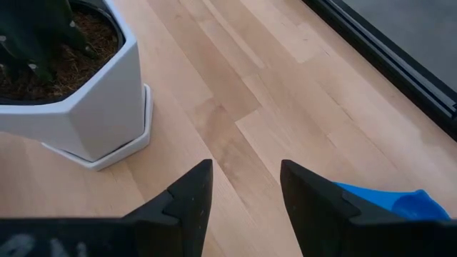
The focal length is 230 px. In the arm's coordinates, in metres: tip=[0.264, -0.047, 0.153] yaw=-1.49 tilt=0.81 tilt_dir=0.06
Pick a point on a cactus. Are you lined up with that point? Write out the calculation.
Cactus: pixel (38, 27)
Where the gripper would land, going straight down: (234, 208)
Error right in the image ≈ -0.136 m
Error up in the image ≈ 0.093 m
Image right, in the arm's axes = (cos(yaw), sin(yaw)) = (cos(-1.49), sin(-1.49)) = (0.081, -0.997)
Image up, in the arm's axes = (-sin(yaw), cos(yaw)) = (0.997, 0.081)
Move = error right · image right + error up · image up = -0.136 · (0.081, -0.997) + 0.093 · (0.997, 0.081) = (0.082, 0.143) m
Goal = tip + move = (0.264, -0.047) + (0.082, 0.143) = (0.346, 0.096) m
Length of the move = √(0.082² + 0.143²) = 0.165 m
Lined up (within 0.02 m)? 0.165 ≥ 0.02, so no
